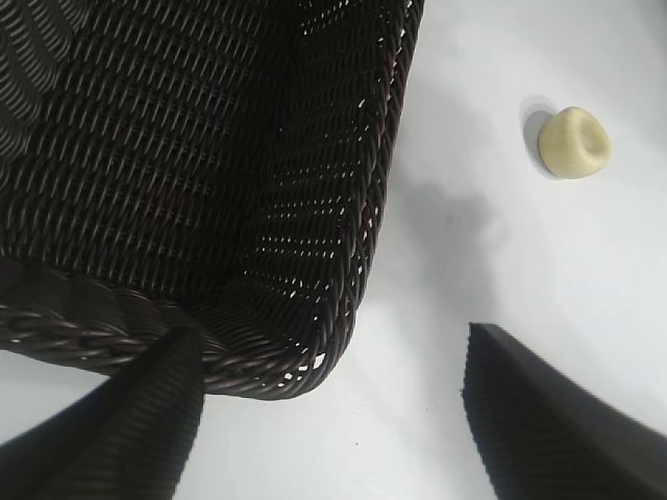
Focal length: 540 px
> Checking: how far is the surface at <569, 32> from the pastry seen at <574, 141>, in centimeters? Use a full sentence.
Taking depth into account, the surface at <569, 32> and the pastry seen at <574, 141> are 19.0 centimetres apart.
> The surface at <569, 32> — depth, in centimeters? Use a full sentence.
The distance between the lens and the surface at <569, 32> is 64.2 centimetres.
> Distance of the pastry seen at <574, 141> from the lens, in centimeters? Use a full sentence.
The pastry seen at <574, 141> appears at a camera distance of 53.0 centimetres.
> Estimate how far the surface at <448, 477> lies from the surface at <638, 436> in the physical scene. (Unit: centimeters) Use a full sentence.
As the crow flies, the surface at <638, 436> to the surface at <448, 477> is 37.4 centimetres.
